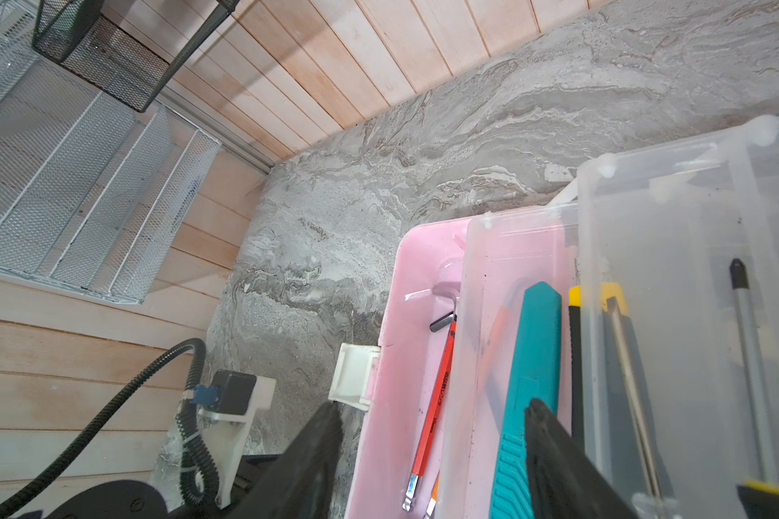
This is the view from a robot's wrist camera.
Would pushing the silver-shafted screwdriver at pixel (747,353) to the right, as seen from the camera, move it toward the teal utility knife at pixel (533,342)? Answer in JSON.
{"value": "no"}
To move the silver-shafted screwdriver at pixel (747,353) farther from the middle of the picture, which way would it have to go, left or right? Answer in JSON.
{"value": "right"}
After exchanging the two side halves of this picture, would the right half contain the teal utility knife at pixel (533,342)? Answer in JSON.
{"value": "no"}
